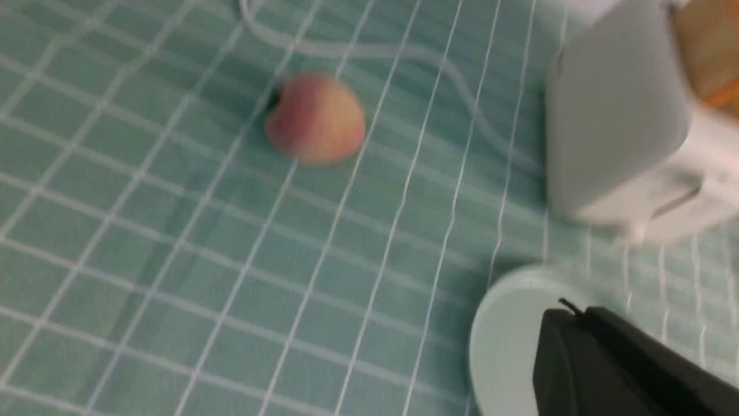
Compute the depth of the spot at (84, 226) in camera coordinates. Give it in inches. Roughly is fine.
13 inches
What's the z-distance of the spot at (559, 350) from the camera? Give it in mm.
99 millimetres
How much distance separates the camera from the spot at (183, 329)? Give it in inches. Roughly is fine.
13 inches
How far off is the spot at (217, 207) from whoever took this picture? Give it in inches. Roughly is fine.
15 inches
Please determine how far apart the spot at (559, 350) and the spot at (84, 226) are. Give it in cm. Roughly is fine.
32 centimetres
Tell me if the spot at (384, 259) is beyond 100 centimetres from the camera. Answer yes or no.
no
